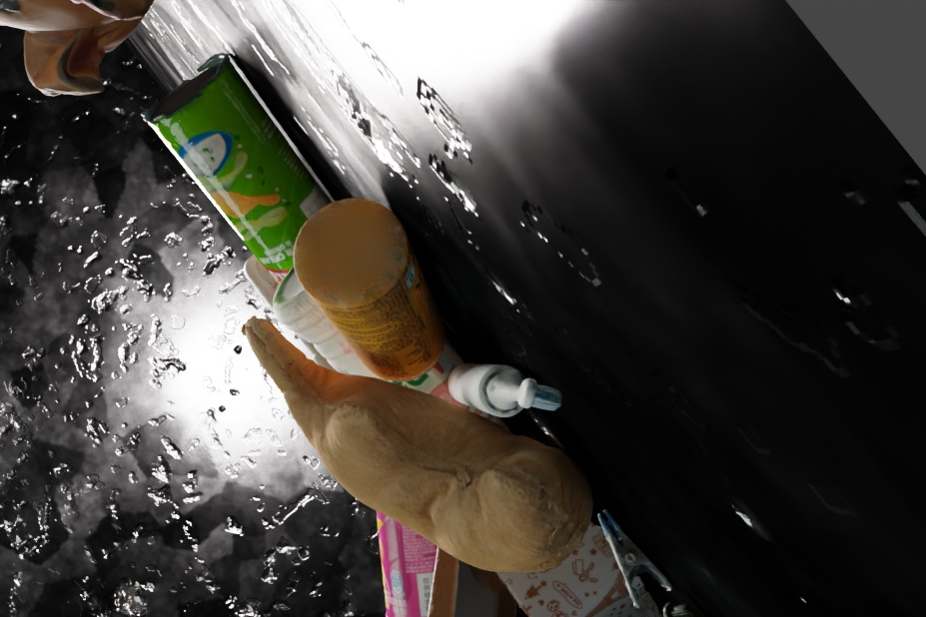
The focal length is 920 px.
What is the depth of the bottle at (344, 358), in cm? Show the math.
Opposite edges: (247, 261), (462, 364)
Physical size ~ 16.7 cm
Size in pixels = sqrt((462 - 247)**2 + (364 - 261)**2) = 238 px
Depth = focal length * physical size / size in pixels = 920 * 16.7 / 238 = 64.6 cm
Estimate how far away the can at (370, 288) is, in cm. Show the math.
Opposite edges: (326, 205), (413, 378)
Physical size ~ 10.8 cm
Size in pixels = sqrt((413 - 326)**2 + (378 - 205)**2) = 194 px
Depth = focal length * physical size / size in pixels = 920 * 10.8 / 194 = 51.2 cm
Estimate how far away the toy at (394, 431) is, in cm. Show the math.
Opposite edges: (248, 343), (591, 500)
Physical size ~ 21.8 cm
Size in pixels = sqrt((591 - 248)**2 + (500 - 343)**2) = 377 px
Depth = focal length * physical size / size in pixels = 920 * 21.8 / 377 = 53.2 cm
